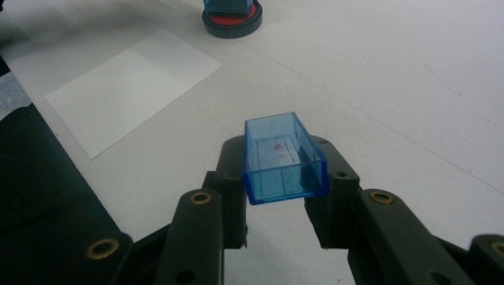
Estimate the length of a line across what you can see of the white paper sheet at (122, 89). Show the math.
Real span ≈ 14.5 cm
Edge pixels: (69, 127), (187, 43)
Span in the image = √((187 - 69)² + (127 - 43)²) = 145 px
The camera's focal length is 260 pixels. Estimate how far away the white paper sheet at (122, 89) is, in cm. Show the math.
Depth = focal length · real span / span in the image = 260 · 14.5 / 145 = 26.0 cm
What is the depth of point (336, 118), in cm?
21.9
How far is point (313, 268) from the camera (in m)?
0.159
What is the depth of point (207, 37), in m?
0.292
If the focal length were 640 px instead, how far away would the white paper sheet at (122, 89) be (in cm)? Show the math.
Depth = focal length · real span / span in the image = 640 · 14.5 / 145 = 64.0 cm
